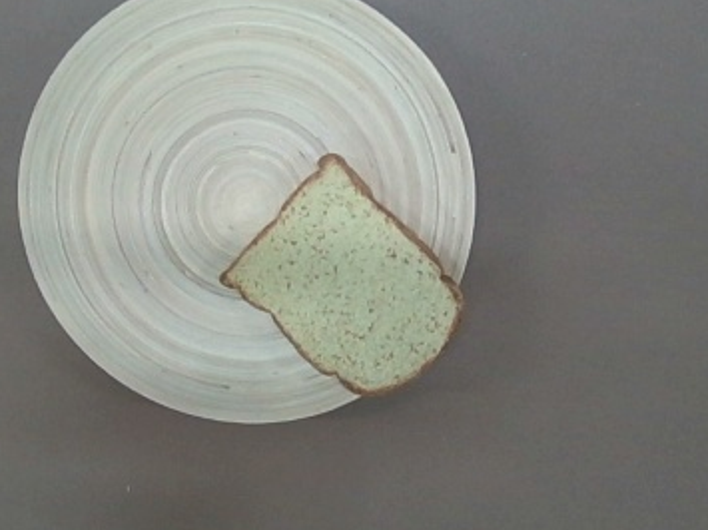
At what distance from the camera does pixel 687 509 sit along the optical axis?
0.618 m

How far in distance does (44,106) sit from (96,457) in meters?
0.271

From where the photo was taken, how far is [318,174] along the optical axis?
51.1cm

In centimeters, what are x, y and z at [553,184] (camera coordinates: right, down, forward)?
(13.7, -5.6, 55.2)

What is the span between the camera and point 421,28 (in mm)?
523

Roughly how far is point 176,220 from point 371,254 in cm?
13.9

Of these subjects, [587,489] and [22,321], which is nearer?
[22,321]

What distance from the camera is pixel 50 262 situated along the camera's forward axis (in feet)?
1.671

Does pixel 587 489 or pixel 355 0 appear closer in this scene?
pixel 355 0

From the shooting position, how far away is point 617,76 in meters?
0.534

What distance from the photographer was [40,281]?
0.509 meters

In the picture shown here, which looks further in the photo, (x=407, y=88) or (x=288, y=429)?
(x=288, y=429)

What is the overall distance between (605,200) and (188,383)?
1.050 ft

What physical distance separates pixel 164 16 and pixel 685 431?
1.572 feet

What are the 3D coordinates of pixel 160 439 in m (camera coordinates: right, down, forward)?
(-0.150, 0.135, 0.582)

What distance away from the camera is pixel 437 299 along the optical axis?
0.504 m

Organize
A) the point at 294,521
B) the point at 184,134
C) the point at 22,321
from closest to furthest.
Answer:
1. the point at 184,134
2. the point at 22,321
3. the point at 294,521

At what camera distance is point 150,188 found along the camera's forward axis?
0.523 meters

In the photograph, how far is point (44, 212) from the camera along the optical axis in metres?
0.502

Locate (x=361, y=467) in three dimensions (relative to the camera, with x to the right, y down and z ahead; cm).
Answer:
(0.5, 15.7, 59.7)

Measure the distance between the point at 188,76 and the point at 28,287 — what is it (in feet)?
0.648

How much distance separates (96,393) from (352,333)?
0.682 feet

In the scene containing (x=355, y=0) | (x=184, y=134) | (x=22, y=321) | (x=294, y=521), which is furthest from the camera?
(x=294, y=521)
